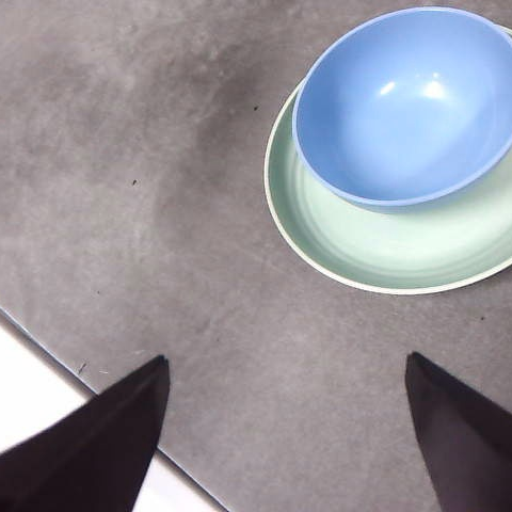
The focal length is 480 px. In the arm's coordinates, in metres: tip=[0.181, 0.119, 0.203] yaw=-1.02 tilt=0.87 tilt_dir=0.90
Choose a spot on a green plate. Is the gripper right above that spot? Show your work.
Green plate: at (445, 244)
Where the gripper would land: (406, 431)
Gap right in the picture ≈ 0.036 m
Gap up in the picture ≈ 0.112 m
Picture right, in the arm's axes = (cos(yaw), sin(yaw)) = (cos(-1.02), sin(-1.02)) = (0.523, -0.852)
Picture up, in the arm's axes = (-sin(yaw), cos(yaw)) = (0.852, 0.523)
Move = gap right × picture right + gap up × picture up = 0.036 × (0.523, -0.852) + 0.112 × (0.852, 0.523) = (0.114, 0.028) m
Goal = tip + move = (0.181, 0.119) + (0.114, 0.028) = (0.295, 0.147) m
Length of the move = √(0.114² + 0.028²) = 0.117 m
Lined up (within 0.02 m)? 0.117 ≥ 0.02, so no
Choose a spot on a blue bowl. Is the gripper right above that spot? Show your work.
Blue bowl: at (414, 101)
Where the gripper would land: (406, 431)
Gap right in the picture ≈ 0.028 m
Gap up in the picture ≈ 0.228 m
Picture right, in the arm's axes = (cos(yaw), sin(yaw)) = (cos(-1.02), sin(-1.02)) = (0.523, -0.852)
Picture up, in the arm's axes = (-sin(yaw), cos(yaw)) = (0.852, 0.523)
Move = gap right × picture right + gap up × picture up = 0.028 × (0.523, -0.852) + 0.228 × (0.852, 0.523) = (0.209, 0.095) m
Goal = tip + move = (0.181, 0.119) + (0.209, 0.095) = (0.390, 0.214) m
Length of the move = √(0.209² + 0.095²) = 0.230 m
Lined up (within 0.02 m)? 0.230 ≥ 0.02, so no
